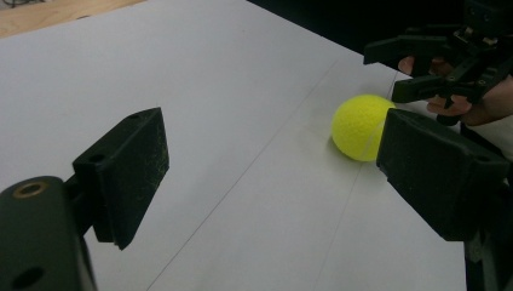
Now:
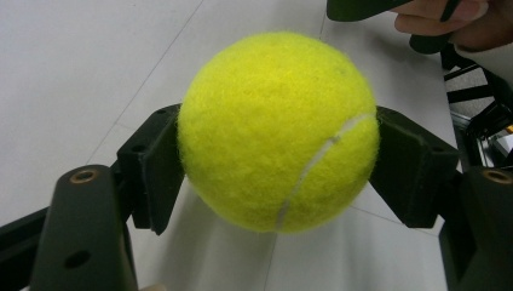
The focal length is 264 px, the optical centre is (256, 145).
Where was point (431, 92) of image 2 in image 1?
hidden
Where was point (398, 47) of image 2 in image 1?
[431, 119]
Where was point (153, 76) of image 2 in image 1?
[302, 105]
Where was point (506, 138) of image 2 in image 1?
out of view
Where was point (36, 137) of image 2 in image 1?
[261, 116]
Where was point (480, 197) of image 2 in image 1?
on the gripper
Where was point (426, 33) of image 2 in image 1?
[445, 111]
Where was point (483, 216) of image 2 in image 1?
on the gripper
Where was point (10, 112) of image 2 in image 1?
[251, 105]
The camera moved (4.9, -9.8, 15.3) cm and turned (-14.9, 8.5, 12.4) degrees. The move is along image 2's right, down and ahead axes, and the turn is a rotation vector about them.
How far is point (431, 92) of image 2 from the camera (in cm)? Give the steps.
In image 1: hidden, so can't triangulate
Depth by eye ≈ 20.3 cm
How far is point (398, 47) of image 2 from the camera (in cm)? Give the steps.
In image 1: (431, 119)
Lens distortion: small
With the camera's turn undone = (431, 119) rotated by (14.9, -8.5, -12.4) degrees = (374, 18)
Disparity in y = 18 - 47 = -29 px
Pixels from centre = 18 - 145 = -127 px
Depth = (focal length * move down - pixels from centre * move ahead) / disparity = (264 * (-9.8) - (-127) * 15.3) / (-29) = (-2587.2 - (-1943.1)) / (-29) = -644.1 / (-29) = 22.2 cm
